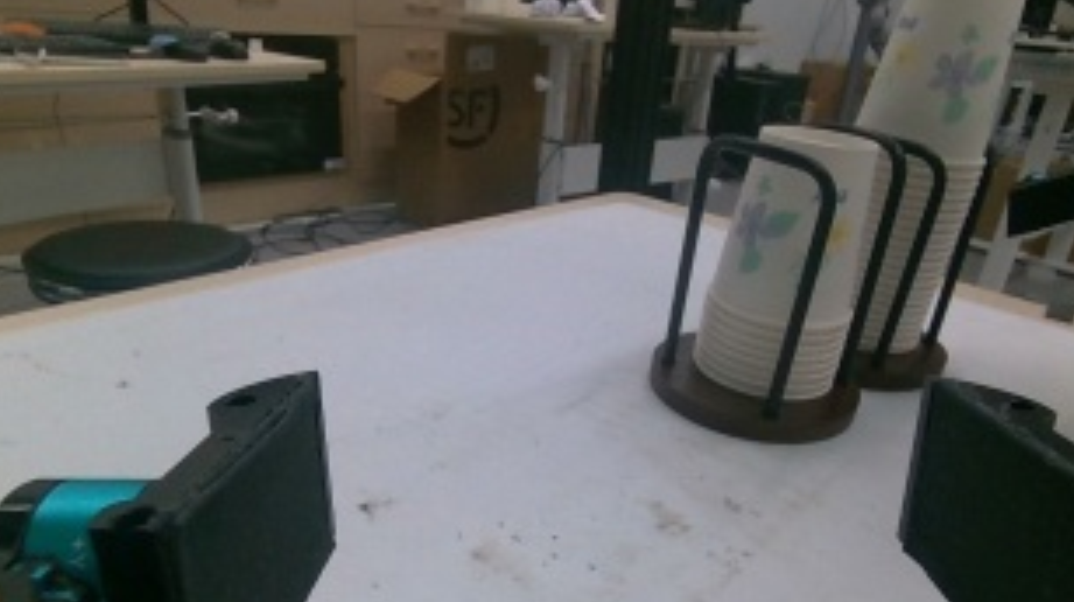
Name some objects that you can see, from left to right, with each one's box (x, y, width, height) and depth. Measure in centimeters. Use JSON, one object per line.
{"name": "black round stool", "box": [21, 220, 231, 84], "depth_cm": 109.1}
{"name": "cardboard box", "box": [374, 35, 172, 193], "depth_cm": 257.6}
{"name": "white desk", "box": [462, 10, 301, 193], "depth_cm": 234.4}
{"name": "black wire cup holder", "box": [651, 136, 210, 308], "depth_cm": 35.8}
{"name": "paper cup", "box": [710, 126, 168, 196], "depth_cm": 35.1}
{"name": "cardboard box", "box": [801, 60, 74, 62], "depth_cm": 425.1}
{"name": "black wire cup holder", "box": [850, 136, 144, 256], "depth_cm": 42.0}

